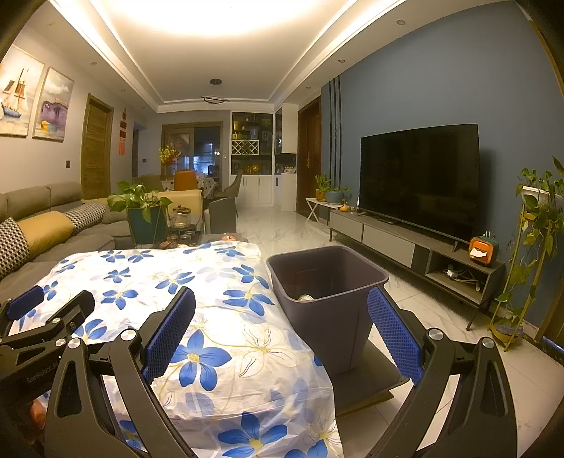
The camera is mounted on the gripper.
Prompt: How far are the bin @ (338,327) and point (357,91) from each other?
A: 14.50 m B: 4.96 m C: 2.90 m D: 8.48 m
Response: C

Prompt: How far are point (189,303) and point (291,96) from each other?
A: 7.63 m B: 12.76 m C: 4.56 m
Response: C

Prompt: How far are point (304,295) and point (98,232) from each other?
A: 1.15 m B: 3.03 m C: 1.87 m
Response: C

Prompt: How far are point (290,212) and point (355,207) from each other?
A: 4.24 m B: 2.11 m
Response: B

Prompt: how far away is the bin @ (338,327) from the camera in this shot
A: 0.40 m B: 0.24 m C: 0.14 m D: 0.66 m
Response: A

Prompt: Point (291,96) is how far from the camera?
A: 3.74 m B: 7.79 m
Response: A

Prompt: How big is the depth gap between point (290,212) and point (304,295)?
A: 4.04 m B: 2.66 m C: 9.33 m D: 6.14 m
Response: A

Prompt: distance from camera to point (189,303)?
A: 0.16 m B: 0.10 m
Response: B

